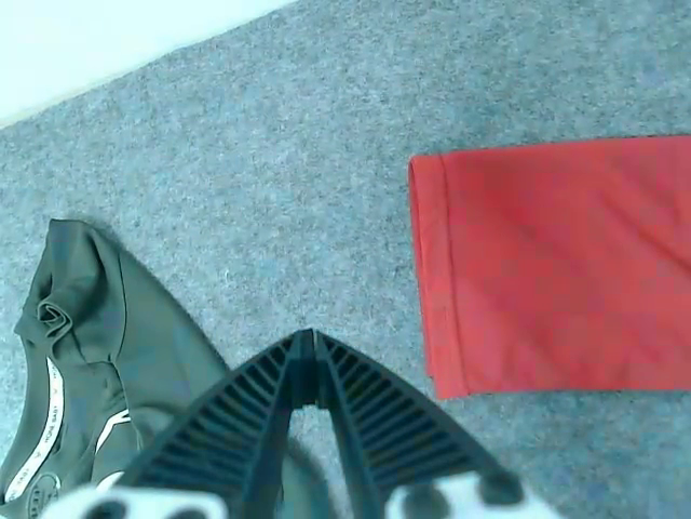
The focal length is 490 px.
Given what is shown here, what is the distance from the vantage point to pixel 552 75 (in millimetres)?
319

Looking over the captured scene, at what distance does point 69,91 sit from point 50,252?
0.13m

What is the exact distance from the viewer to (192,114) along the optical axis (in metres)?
0.37

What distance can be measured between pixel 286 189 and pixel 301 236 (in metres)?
0.04

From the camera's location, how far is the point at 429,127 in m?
0.33

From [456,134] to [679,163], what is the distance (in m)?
0.13

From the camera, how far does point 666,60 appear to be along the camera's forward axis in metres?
0.31

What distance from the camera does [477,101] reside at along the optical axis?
12.83 inches

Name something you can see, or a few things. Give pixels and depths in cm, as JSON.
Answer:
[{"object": "dark olive shirt", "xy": [98, 325], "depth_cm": 33.9}]

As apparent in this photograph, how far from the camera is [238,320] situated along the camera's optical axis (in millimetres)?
329

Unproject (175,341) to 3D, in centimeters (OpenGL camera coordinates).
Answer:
(-11.4, -5.4, -33.0)

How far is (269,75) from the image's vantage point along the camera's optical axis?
361 millimetres

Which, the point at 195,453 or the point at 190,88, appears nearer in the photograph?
the point at 195,453

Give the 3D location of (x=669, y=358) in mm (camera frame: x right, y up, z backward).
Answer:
(180, -54, -270)

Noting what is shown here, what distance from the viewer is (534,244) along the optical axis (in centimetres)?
29.8

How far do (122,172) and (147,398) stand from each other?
16.9 cm

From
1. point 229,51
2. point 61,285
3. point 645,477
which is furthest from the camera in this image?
point 229,51

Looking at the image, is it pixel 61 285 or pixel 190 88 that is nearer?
pixel 61 285
